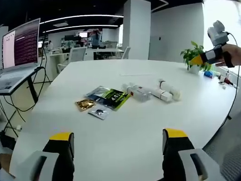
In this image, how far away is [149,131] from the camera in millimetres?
243

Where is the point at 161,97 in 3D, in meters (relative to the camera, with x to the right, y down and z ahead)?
(0.168, 0.031, 0.375)

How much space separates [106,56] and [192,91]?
10.956 feet

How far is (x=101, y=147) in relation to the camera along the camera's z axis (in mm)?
195

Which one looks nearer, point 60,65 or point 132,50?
point 60,65

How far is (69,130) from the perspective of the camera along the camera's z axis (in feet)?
0.746

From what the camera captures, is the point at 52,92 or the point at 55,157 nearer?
the point at 55,157

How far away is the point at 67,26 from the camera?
4450mm

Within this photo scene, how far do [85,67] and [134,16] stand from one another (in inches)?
106.76

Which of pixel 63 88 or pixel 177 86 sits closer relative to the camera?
pixel 63 88

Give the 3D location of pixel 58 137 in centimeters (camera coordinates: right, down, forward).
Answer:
(-6.4, 5.0, 7.9)

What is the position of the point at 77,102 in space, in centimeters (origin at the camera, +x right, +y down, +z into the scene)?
(-16.4, 4.7, 34.3)

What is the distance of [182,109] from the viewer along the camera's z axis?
0.324 m

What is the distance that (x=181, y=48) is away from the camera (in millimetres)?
2374

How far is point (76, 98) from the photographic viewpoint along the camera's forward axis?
1.204ft

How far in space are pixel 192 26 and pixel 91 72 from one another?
9.767 ft

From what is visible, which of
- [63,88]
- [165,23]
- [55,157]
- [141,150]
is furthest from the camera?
[165,23]

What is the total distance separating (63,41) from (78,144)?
632.0 cm

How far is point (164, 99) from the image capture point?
367mm

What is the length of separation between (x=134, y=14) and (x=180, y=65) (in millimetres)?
2352

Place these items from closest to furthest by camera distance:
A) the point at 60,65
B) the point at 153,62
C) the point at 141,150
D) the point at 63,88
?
1. the point at 141,150
2. the point at 63,88
3. the point at 153,62
4. the point at 60,65

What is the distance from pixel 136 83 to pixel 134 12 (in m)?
2.997

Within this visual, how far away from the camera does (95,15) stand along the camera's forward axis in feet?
13.176
